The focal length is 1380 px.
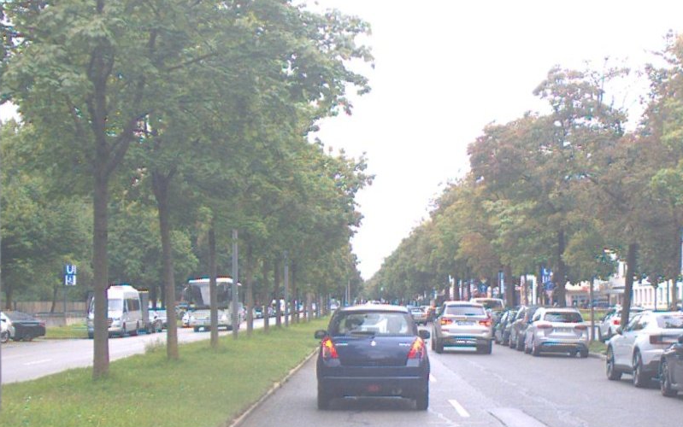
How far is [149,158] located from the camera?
89.7 ft

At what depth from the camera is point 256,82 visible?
22.1 m

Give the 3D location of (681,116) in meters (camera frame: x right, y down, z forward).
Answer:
(7.72, -2.10, 31.20)

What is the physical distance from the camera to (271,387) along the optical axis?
23912 millimetres

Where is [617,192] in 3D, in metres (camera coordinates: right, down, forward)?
(8.89, -0.65, 44.12)

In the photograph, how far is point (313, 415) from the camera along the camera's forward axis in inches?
763

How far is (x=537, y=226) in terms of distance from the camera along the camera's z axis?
57.3 m

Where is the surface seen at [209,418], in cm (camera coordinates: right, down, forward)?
(-148, 220, 1549)

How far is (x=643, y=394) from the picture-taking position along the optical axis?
24.5 meters

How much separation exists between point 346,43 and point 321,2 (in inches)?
71.6

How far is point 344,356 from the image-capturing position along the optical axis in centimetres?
1922

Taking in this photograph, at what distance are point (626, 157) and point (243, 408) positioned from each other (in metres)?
21.5

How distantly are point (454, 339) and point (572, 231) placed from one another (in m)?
17.4

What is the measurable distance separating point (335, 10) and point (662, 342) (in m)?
10.3

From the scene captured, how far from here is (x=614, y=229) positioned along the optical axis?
140 ft

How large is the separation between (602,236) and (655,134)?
12.5 metres

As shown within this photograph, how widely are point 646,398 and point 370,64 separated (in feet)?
25.4

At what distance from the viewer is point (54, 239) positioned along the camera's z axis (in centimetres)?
8046
